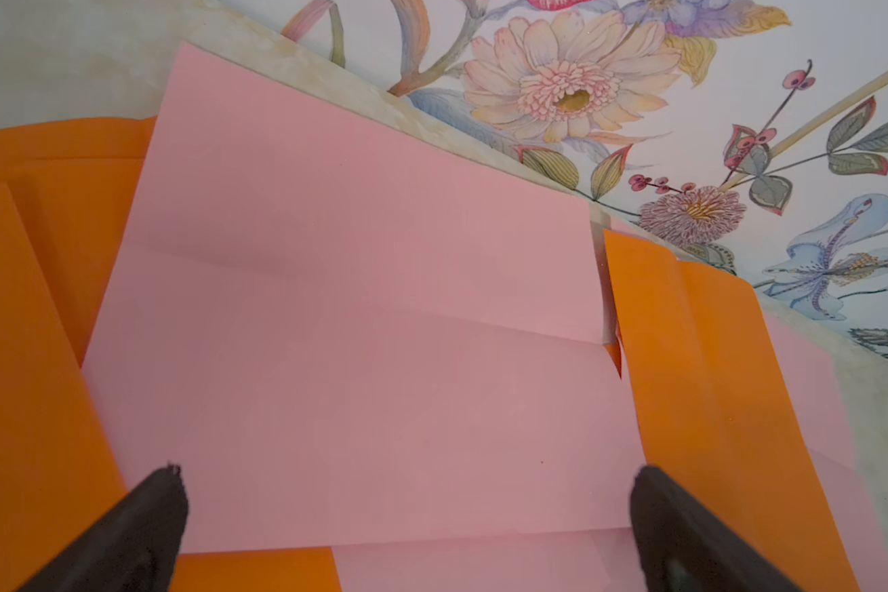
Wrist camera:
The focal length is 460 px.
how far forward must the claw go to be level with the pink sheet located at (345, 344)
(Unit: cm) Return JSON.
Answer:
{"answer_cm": 11.5}
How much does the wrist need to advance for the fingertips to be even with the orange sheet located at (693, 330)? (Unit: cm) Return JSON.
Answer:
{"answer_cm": 22.6}
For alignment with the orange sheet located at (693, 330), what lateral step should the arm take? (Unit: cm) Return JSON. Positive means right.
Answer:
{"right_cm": 22.3}
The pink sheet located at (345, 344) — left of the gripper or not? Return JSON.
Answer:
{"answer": true}
